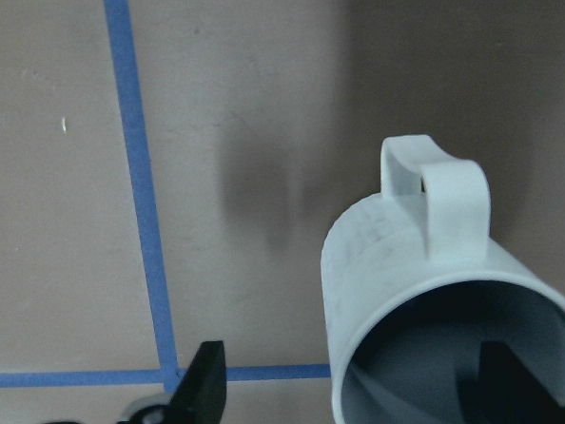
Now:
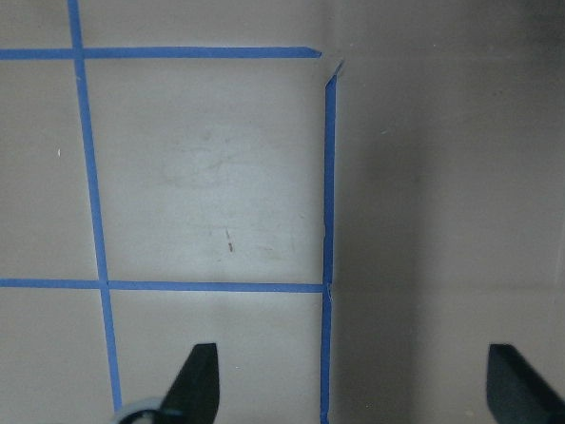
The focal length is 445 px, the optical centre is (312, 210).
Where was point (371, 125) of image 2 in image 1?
out of view
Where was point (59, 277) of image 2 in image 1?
[87, 370]
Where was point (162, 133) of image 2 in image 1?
[302, 90]
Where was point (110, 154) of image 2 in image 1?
[186, 138]
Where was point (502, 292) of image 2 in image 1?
out of view
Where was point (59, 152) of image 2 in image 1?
[70, 137]
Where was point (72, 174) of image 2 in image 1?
[103, 182]
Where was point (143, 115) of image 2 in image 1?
[261, 49]
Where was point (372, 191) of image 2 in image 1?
out of view
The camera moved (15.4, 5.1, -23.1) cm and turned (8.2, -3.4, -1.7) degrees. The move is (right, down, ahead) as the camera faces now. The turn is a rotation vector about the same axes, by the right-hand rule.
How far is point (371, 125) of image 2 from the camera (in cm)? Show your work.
In image 1: out of view, so can't triangulate
Depth by eye ~ 42.5 cm
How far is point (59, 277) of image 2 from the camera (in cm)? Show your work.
In image 1: (87, 370)
Lens distortion: small
Corrected for the turn = (87, 370) rotated by (-8.2, 3.4, 1.7) degrees = (101, 434)
Parallax in y = 434 - 277 = 157 px
Pixels from centre = 434 - 210 = 224 px
Depth = (focal length * move down - pixels from centre * move ahead) / parallax = (445 * 5.1 - 224 * (-23.1)) / 157 = (2269.5 - (-5174.4)) / 157 = 7443.9 / 157 = 47.4 cm
